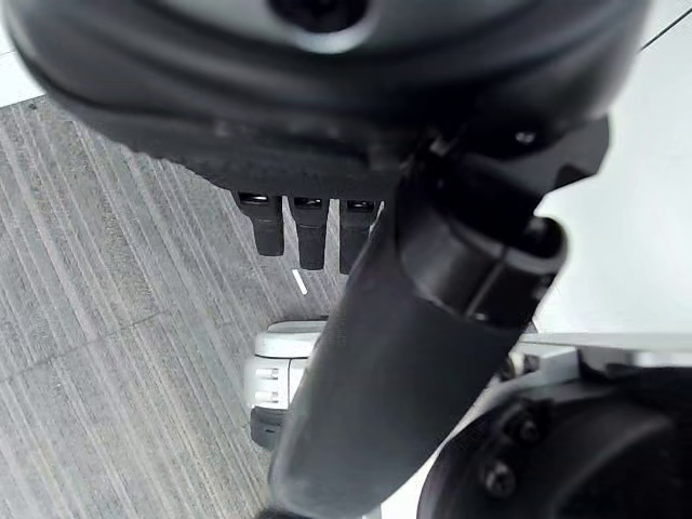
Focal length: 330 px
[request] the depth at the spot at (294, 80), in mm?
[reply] 44
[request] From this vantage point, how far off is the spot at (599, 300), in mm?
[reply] 570
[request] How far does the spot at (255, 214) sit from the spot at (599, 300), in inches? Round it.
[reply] 25
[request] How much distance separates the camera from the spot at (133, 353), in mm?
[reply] 505
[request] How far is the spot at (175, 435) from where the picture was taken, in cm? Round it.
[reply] 51
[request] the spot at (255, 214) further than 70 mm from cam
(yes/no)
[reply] Yes.
